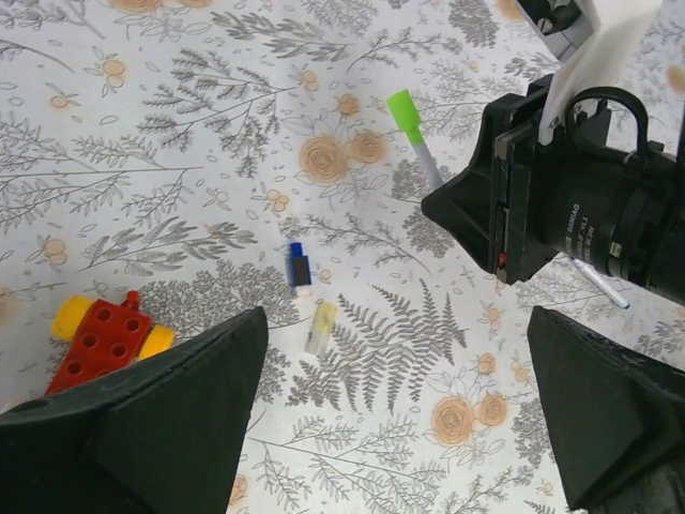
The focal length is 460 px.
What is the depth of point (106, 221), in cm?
30.1
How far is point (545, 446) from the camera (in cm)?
41.5
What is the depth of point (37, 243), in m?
0.284
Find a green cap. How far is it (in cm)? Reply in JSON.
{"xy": [401, 106], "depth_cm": 29.5}
